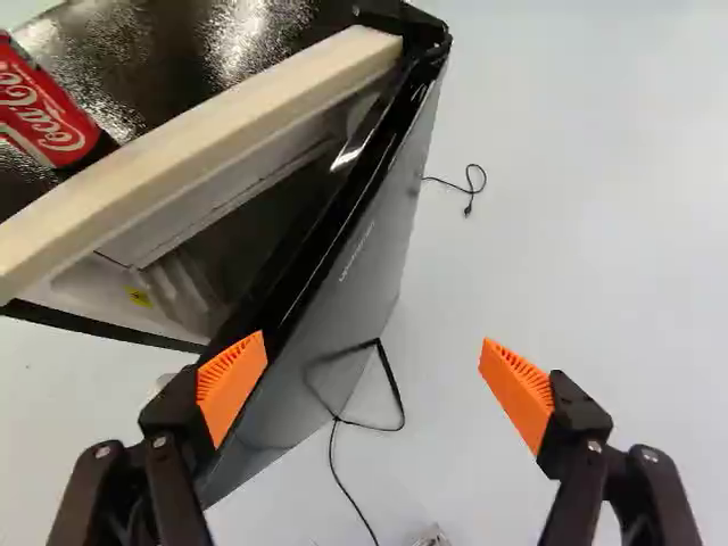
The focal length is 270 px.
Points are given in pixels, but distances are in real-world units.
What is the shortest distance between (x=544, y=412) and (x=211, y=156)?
297 millimetres

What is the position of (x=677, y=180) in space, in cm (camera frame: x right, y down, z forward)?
(138.8, -48.3, 121.0)

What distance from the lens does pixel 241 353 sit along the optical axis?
6.06 inches

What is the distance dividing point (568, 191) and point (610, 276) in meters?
0.413

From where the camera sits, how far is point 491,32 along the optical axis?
161.2 cm

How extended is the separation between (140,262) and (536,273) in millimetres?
1178

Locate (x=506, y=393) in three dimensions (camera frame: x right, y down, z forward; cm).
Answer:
(7.2, 5.9, 14.9)

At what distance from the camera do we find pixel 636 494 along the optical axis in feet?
0.309

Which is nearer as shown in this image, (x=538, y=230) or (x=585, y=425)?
(x=585, y=425)

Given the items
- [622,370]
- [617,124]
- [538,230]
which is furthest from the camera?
[617,124]

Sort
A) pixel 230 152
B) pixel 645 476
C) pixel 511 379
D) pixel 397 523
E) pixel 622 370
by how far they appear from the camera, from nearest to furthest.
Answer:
pixel 645 476, pixel 511 379, pixel 230 152, pixel 397 523, pixel 622 370

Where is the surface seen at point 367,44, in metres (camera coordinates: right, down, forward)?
(-0.008, -0.240, 0.268)

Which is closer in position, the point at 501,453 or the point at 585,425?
the point at 585,425

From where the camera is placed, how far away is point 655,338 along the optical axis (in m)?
0.970

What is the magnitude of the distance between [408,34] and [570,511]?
37.5cm

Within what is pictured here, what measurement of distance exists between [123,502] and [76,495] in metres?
0.024

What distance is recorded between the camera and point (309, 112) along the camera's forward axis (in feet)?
0.860

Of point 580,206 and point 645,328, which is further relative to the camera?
point 580,206

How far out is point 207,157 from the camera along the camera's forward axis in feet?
0.764

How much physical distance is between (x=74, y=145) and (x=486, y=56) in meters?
1.970

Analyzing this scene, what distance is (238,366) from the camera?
147 millimetres

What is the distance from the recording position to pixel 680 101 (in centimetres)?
139.2

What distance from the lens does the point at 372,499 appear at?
2.647 feet
